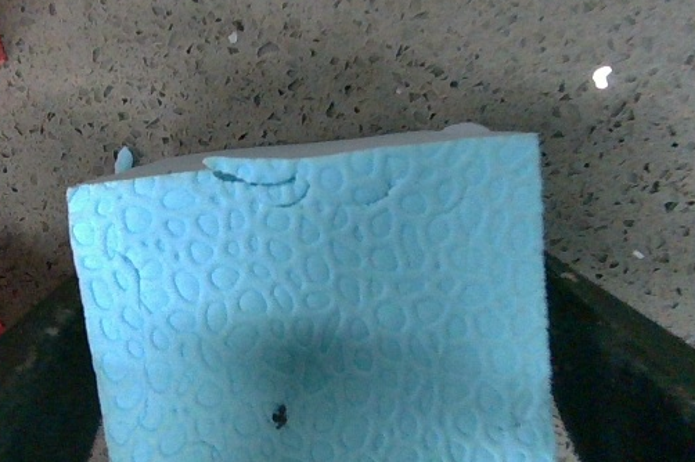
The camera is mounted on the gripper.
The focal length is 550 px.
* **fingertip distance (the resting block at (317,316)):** 3.6 cm.
